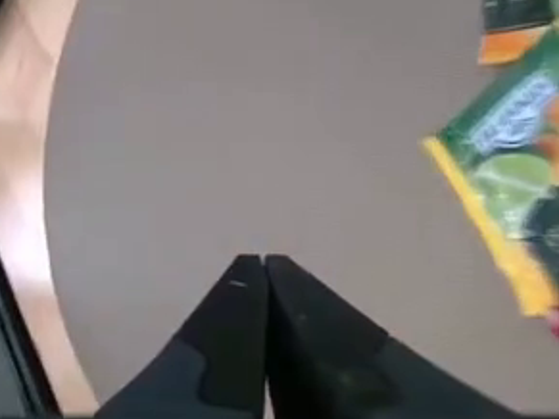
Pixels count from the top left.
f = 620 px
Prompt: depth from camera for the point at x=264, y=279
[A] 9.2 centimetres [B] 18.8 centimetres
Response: A

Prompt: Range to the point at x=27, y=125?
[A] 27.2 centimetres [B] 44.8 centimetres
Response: B

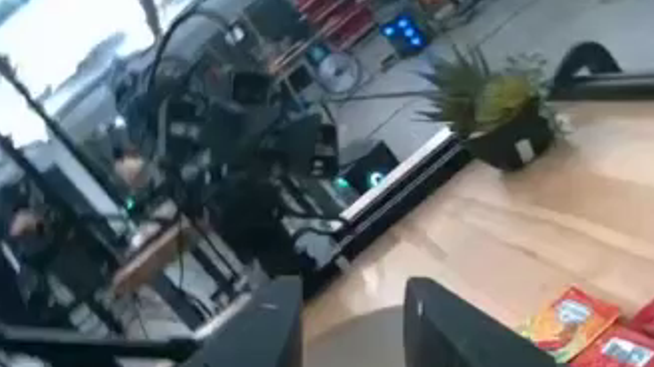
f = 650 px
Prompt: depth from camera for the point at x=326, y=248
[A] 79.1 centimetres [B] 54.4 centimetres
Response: A

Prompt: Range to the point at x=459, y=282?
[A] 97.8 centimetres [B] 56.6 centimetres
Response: B

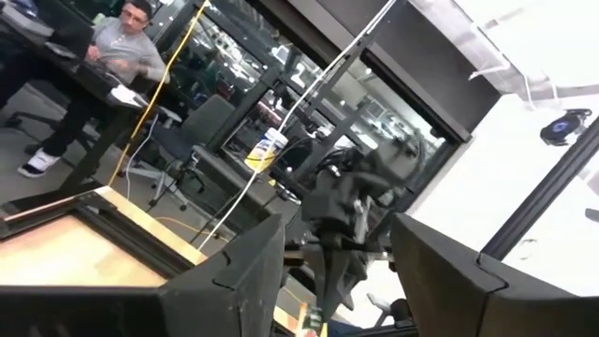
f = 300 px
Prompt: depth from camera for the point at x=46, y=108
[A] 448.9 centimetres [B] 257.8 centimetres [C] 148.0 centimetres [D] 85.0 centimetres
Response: B

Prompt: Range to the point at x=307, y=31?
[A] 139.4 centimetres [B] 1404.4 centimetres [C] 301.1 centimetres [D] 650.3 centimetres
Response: C

